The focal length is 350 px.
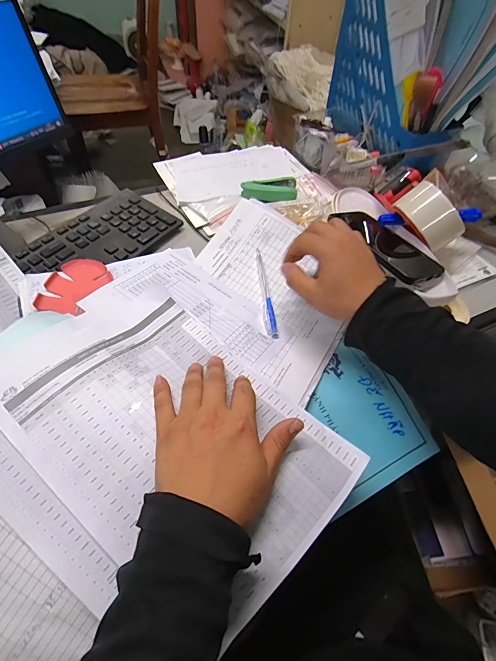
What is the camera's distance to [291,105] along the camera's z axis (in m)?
1.467

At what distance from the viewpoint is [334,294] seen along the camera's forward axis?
1.133ft

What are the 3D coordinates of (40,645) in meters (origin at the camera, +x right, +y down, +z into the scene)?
(-0.163, 0.247, 0.273)

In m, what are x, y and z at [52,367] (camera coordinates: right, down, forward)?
(-0.182, 0.034, 0.324)

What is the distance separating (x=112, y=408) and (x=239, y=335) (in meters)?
0.155

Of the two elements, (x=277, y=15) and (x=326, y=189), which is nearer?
(x=326, y=189)

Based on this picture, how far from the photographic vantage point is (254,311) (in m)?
0.432

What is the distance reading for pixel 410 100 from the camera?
507 mm

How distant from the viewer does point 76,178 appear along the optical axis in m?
1.350

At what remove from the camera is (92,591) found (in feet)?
0.882

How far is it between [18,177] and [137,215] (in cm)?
86.0

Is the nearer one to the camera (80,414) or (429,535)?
(80,414)

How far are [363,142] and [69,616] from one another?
0.737 metres

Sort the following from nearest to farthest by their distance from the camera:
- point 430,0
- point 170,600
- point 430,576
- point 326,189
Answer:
point 170,600 → point 430,0 → point 326,189 → point 430,576

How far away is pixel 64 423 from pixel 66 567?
110mm

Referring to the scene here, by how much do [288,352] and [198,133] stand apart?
78.86 inches

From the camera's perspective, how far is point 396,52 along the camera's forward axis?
506mm

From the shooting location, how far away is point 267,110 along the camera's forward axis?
6.018ft

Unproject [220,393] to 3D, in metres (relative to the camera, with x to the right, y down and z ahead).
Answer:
(-0.024, 0.055, 0.305)

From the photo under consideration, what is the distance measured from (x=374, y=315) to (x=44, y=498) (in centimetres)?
32.7

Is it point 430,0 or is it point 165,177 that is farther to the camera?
point 165,177

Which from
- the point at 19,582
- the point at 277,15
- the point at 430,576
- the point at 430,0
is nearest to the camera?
the point at 19,582

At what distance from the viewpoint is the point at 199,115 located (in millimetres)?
2027
